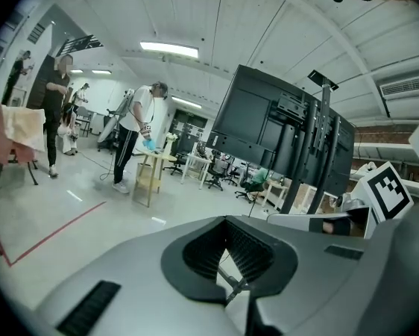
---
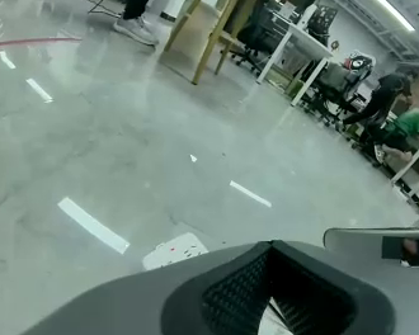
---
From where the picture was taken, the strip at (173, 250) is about 0.26m away.
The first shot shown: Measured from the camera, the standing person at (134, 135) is 1.41m away.
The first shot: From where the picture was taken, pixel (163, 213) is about 1.42m away.
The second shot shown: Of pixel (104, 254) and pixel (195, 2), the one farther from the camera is pixel (195, 2).
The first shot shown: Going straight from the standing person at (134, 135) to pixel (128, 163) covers 1.74m.
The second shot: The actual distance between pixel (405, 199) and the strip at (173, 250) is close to 2.62m.
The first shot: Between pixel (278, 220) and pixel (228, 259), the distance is 1.25m.
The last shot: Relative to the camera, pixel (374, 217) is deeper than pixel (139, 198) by 0.38m.
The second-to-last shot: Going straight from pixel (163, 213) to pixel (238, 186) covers 3.60m.
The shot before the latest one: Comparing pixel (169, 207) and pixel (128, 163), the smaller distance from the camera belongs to pixel (169, 207).
